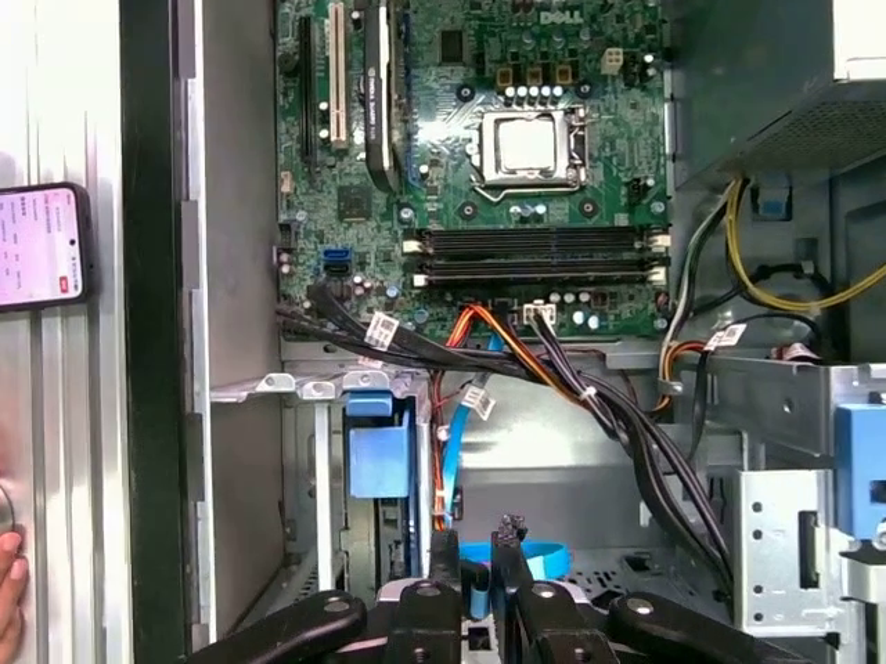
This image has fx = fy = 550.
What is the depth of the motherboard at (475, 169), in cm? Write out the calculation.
Actual size ≈ 24.3 cm
Endpoints: (278, 169), (665, 169)
Size in pixels = 665 − 278 = 387 px
Distance from the camera = focal length × actual size / size in pixels = 550 × 24.3 / 387 = 34.5 cm
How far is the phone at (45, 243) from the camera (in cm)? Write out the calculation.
Actual size ≈ 8.1 cm
Endpoints: (45, 184), (45, 307)
Size in pixels = 307 − 184 = 123 px
Distance from the camera = focal length × actual size / size in pixels = 550 × 8.1 / 123 = 36.2 cm
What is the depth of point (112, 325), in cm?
36.9
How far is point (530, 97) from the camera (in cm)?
34.2
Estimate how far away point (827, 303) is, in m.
0.289
